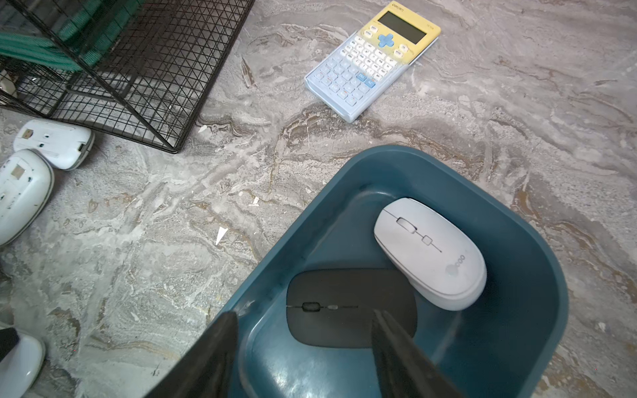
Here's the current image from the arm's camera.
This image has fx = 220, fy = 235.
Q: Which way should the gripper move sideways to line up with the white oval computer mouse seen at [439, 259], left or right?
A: right
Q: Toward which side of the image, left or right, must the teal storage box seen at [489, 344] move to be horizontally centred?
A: left
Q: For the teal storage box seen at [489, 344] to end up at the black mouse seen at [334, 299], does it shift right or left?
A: left
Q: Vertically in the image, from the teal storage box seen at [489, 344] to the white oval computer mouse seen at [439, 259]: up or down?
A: up
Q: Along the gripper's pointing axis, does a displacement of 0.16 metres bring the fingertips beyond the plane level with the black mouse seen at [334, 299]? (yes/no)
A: yes
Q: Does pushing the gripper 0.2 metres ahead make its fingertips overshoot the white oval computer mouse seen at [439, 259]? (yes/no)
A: yes
